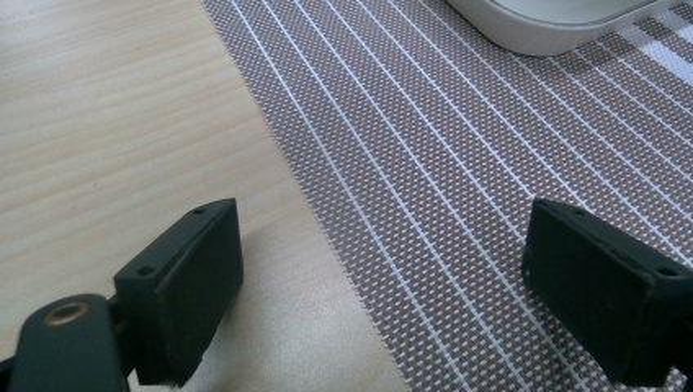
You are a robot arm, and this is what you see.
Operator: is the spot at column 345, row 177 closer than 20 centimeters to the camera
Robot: Yep
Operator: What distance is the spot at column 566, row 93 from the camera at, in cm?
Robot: 13.5
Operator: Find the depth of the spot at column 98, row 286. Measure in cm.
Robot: 9.9
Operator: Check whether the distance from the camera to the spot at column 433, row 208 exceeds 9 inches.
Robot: Nope
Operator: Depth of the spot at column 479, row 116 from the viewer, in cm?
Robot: 12.9
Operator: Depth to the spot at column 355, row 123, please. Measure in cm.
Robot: 12.7
